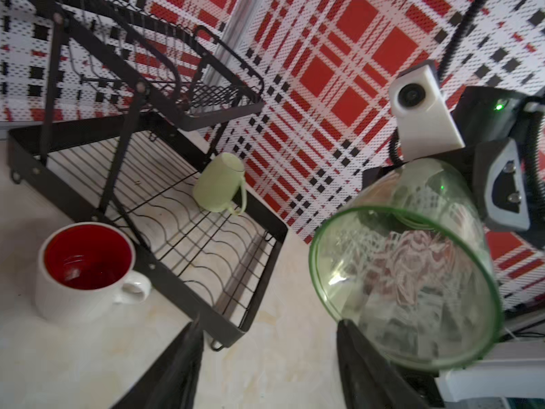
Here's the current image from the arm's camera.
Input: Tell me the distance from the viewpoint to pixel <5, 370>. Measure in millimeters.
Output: 217 mm.
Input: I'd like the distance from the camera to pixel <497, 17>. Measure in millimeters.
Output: 454 mm.
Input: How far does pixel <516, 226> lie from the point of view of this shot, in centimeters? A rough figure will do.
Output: 16 cm.
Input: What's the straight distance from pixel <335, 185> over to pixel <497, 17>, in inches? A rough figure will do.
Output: 18 in.
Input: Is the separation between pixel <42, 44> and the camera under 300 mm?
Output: No.
